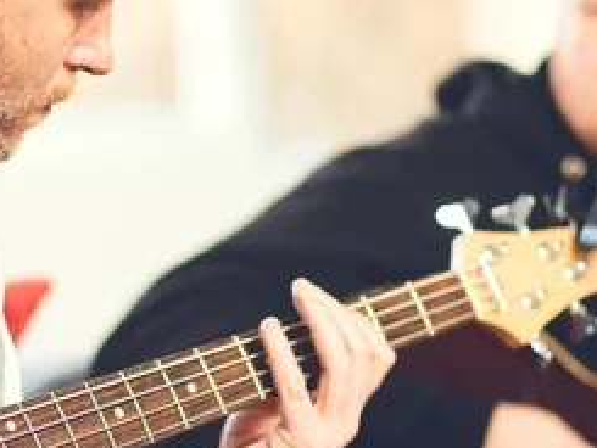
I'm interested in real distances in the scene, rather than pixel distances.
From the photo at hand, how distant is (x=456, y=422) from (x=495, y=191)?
0.33 m

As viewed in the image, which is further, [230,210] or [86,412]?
[230,210]

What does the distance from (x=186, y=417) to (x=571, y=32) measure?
1.04m

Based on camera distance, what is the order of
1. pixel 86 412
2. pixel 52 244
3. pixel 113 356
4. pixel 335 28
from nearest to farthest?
pixel 86 412 → pixel 113 356 → pixel 52 244 → pixel 335 28

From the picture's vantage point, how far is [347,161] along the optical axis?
213cm

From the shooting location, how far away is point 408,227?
2.05 m

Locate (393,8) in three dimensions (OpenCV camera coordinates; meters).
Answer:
(0.20, -0.46, 4.02)

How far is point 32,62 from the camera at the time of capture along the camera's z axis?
1406 millimetres

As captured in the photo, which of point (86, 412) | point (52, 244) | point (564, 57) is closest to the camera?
point (86, 412)

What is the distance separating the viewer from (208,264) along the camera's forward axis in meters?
1.94

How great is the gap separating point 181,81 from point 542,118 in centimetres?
115

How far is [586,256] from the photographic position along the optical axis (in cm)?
174

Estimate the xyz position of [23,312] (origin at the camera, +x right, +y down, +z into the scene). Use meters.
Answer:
(-0.29, 0.09, 1.95)

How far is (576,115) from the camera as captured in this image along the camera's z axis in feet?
7.43

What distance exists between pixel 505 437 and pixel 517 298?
0.26m

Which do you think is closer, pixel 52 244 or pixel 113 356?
pixel 113 356

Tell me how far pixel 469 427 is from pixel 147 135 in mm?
1306

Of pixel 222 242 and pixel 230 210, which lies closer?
pixel 222 242

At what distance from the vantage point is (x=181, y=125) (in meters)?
3.26

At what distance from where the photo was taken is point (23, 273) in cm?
277

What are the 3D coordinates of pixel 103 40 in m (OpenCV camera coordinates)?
(-0.15, -0.14, 1.45)

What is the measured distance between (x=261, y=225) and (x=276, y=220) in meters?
0.02

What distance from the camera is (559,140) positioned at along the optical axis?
7.34ft
